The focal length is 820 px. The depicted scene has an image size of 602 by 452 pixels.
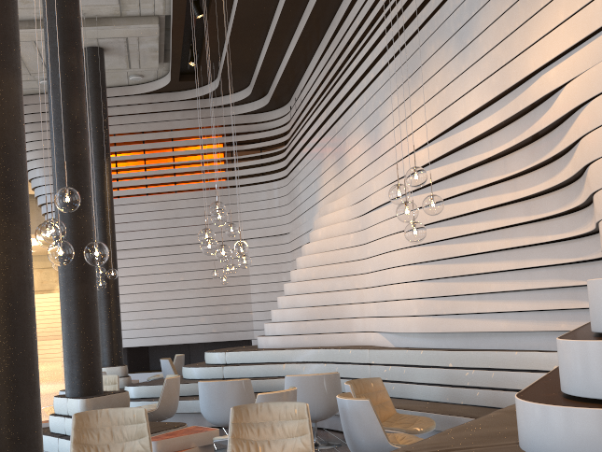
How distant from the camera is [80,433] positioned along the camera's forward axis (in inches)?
231

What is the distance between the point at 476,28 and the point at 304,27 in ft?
18.4

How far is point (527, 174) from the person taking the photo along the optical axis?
6.59 metres

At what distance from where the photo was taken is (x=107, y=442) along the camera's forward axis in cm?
596

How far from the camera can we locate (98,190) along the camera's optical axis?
525 inches

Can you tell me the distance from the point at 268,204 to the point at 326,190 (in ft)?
12.9

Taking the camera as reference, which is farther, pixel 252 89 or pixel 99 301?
pixel 252 89

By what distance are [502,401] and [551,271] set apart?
4.71ft

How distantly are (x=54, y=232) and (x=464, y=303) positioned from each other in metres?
4.28

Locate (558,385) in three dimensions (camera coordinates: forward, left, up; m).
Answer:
(3.01, -0.92, -0.57)

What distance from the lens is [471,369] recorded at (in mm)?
7980

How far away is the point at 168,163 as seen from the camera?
16.4 m

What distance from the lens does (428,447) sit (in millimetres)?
2764

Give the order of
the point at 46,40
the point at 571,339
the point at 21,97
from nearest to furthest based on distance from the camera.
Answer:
1. the point at 571,339
2. the point at 21,97
3. the point at 46,40

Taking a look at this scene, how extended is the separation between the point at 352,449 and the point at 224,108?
1159 centimetres

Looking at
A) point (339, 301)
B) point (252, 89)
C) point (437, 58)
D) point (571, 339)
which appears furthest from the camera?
point (252, 89)

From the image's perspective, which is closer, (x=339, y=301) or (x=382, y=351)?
(x=382, y=351)

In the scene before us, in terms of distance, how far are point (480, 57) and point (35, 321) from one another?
4.23 m

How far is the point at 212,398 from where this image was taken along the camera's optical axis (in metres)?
8.14

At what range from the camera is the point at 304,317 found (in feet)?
36.1

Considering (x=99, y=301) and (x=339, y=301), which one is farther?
(x=99, y=301)

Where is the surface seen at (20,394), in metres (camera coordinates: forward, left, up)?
(3.59, 1.27, -0.76)

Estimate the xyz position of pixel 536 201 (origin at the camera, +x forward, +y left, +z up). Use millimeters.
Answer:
(6661, -1828, 186)
